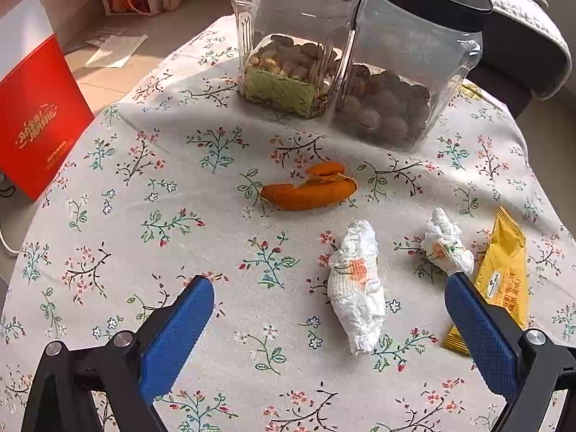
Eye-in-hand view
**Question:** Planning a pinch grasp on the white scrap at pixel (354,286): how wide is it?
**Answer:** That'd be about 36 millimeters.

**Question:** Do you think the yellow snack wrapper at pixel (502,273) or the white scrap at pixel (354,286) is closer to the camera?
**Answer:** The white scrap is the nearer one.

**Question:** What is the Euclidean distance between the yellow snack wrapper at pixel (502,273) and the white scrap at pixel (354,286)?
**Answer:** Looks like 143 millimeters.

